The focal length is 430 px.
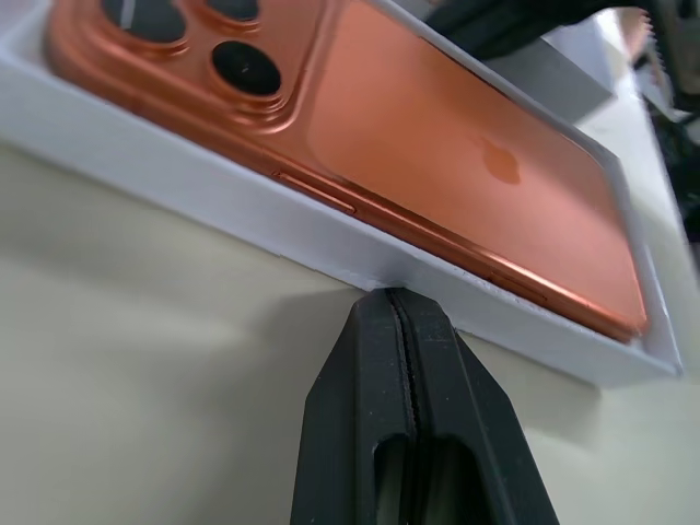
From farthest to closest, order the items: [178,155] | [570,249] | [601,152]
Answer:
1. [601,152]
2. [570,249]
3. [178,155]

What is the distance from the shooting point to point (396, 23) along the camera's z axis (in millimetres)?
126

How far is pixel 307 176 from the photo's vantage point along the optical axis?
3.16 inches

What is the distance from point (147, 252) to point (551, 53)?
167 mm

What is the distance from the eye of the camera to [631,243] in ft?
0.451

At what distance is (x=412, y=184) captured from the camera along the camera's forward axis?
9.3cm

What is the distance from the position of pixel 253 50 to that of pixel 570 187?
0.340 feet

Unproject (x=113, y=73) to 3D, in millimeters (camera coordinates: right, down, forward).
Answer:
(-38, -31, 69)

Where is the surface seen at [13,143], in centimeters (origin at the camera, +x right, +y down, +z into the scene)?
(-6.1, -2.2, 7.7)

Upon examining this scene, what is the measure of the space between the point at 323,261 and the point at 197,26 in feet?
0.169

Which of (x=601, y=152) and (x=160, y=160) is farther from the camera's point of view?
(x=601, y=152)

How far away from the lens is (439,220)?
92 mm

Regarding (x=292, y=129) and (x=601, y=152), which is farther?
(x=601, y=152)

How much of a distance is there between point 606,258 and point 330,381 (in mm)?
97

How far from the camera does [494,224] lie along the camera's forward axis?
0.333ft

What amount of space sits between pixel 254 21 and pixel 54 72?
0.126 feet

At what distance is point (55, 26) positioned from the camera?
0.223 ft

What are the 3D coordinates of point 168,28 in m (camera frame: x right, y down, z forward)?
(-0.032, -0.041, 0.074)

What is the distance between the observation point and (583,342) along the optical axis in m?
0.108

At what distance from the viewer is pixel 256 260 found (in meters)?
0.093

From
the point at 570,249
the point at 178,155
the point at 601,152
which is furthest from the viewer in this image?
the point at 601,152

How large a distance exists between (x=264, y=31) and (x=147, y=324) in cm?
6.3

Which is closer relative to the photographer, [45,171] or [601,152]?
[45,171]
